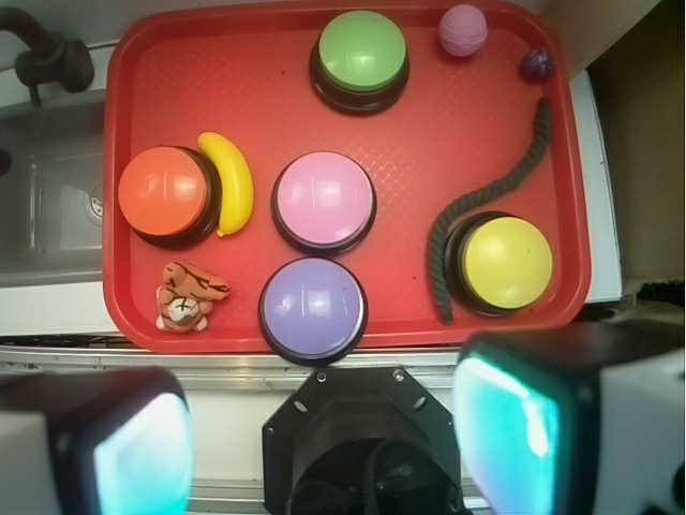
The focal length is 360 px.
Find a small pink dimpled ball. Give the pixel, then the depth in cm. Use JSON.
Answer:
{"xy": [463, 29], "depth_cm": 30.1}

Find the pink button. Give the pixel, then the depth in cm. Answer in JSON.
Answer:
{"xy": [322, 199], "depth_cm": 29.2}

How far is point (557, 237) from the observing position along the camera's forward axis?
317 millimetres

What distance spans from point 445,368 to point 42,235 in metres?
0.412

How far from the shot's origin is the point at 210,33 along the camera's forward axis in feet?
1.112

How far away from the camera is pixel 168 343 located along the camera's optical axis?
30.6 centimetres

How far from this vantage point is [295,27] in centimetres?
33.4

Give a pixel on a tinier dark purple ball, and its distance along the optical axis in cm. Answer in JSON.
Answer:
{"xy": [537, 63], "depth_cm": 31.1}

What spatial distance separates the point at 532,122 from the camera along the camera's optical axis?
0.324 meters

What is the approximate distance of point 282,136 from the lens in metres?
0.326

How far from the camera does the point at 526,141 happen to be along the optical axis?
0.323m

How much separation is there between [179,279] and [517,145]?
33.0 centimetres

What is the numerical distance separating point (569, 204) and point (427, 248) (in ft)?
0.448

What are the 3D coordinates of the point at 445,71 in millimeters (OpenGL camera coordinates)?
(114, 182, -328)

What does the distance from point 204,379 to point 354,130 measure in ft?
0.872

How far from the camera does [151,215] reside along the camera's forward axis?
0.965 feet

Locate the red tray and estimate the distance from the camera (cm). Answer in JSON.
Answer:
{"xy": [150, 86], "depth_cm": 33.1}

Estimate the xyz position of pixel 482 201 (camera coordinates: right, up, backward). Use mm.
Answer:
(140, 55, -312)
